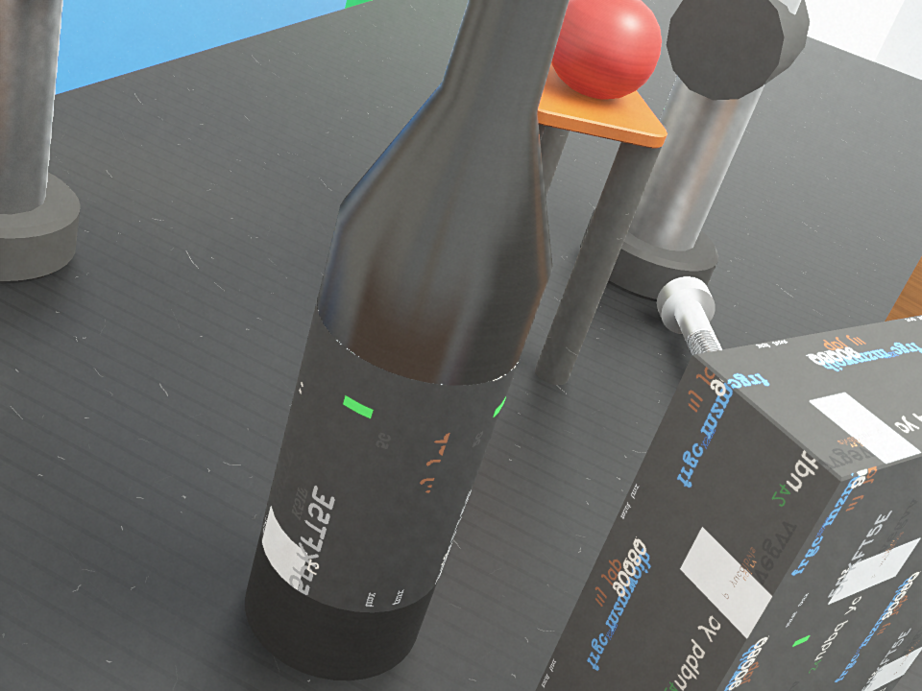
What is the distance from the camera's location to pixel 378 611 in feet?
1.39

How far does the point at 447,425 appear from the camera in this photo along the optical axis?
0.38 metres

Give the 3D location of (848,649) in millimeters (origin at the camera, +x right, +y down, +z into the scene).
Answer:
(144, 113, 407)

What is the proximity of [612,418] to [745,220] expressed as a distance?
16.26 inches

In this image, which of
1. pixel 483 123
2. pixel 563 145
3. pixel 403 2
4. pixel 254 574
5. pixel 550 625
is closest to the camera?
pixel 483 123

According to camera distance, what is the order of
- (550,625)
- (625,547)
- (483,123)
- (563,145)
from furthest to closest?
(563,145)
(550,625)
(625,547)
(483,123)

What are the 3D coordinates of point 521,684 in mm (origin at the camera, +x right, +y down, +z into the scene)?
(26, 144, 467)

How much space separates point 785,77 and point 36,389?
1.23 m

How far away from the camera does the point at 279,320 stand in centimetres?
65.0

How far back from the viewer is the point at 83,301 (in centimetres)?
61.1

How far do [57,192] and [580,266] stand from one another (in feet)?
1.00

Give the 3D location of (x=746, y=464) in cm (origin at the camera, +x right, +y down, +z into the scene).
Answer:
(8.6, 3.6, 33.0)

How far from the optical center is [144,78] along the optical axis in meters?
0.89

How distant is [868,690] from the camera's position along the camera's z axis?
46.1cm

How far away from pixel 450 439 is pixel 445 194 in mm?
90

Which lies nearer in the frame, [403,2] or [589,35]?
[589,35]

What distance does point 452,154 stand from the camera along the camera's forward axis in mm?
340

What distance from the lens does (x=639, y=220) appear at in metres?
0.81

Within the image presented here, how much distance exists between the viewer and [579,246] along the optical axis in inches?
33.66

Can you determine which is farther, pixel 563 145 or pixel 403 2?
pixel 403 2

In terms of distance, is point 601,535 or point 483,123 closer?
point 483,123

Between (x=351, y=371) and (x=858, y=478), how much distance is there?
0.16m

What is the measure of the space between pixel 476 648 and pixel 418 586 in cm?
6.6
